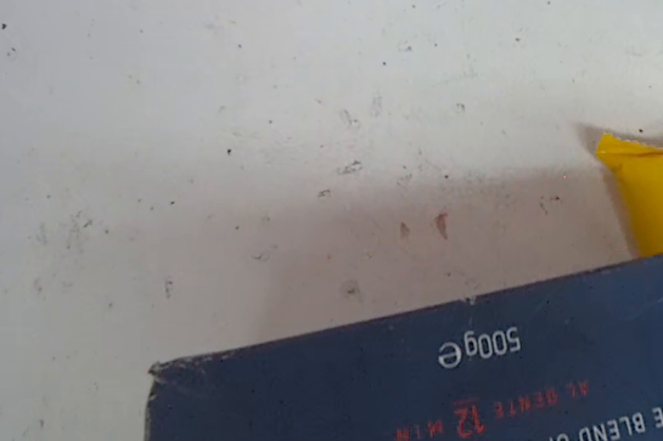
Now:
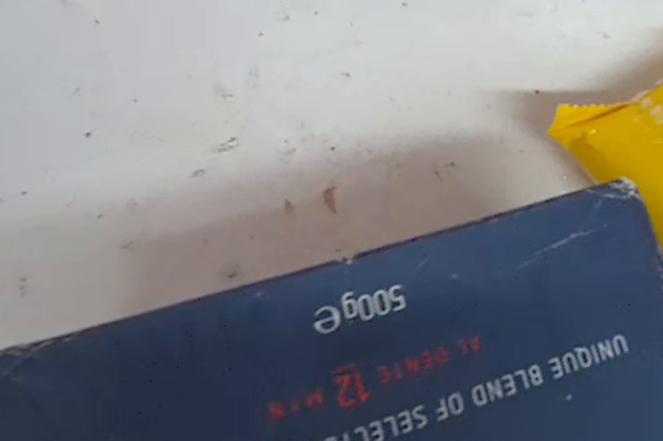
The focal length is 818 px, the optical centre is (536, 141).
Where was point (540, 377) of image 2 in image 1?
[643, 425]
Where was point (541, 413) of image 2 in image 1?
out of view
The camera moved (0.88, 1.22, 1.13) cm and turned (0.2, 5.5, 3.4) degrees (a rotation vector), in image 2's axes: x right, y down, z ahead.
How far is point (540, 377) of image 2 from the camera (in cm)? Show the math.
Same point in image 1: (643, 425)
Lens distortion: small, but non-square pixels can throw off triangulation
Depth by eye ≈ 17.3 cm
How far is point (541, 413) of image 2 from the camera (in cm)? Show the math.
Same point in image 1: out of view, so can't triangulate
Depth by eye ≈ 17.1 cm
